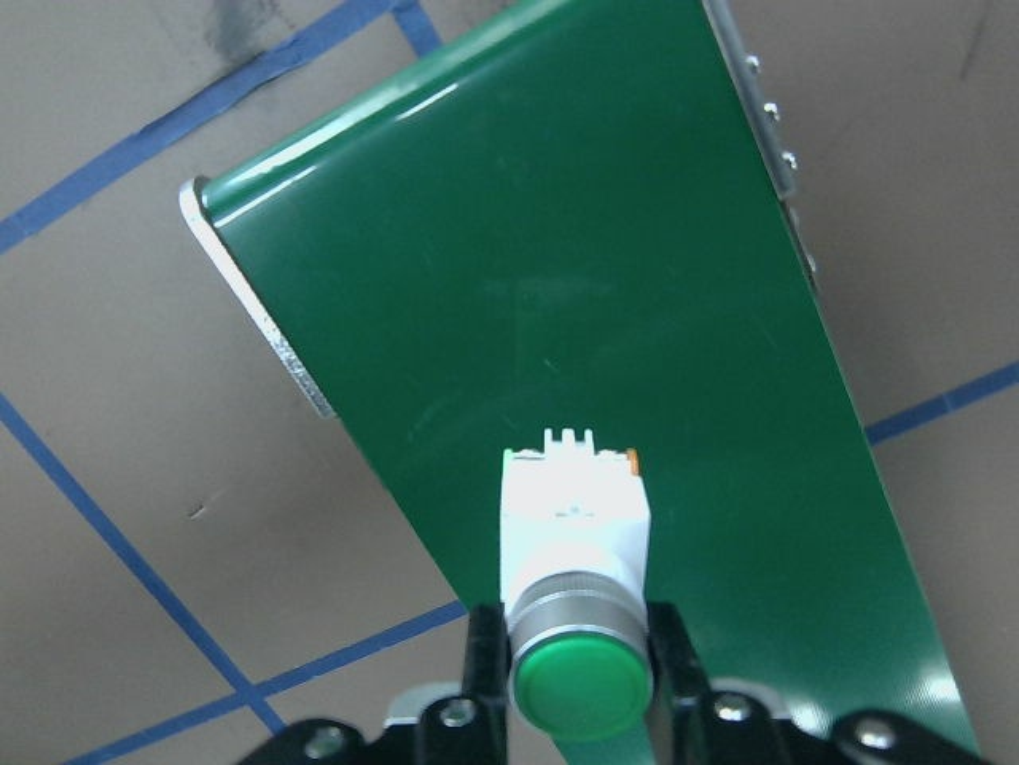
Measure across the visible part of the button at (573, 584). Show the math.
True span ≈ 2.9 cm
Endpoints: (500, 586), (643, 583)
Span in the image = √((643 − 500)² + (586 − 583)²) = 143 px
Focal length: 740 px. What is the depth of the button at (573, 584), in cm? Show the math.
Depth = focal length × true span / span in the image = 740 × 2.9 / 143 = 15.0 cm
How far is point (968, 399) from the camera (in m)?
0.306
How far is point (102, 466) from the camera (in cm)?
32.9
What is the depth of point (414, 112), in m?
0.203
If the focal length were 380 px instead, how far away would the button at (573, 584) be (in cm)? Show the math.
Depth = focal length × true span / span in the image = 380 × 2.9 / 143 = 7.7 cm
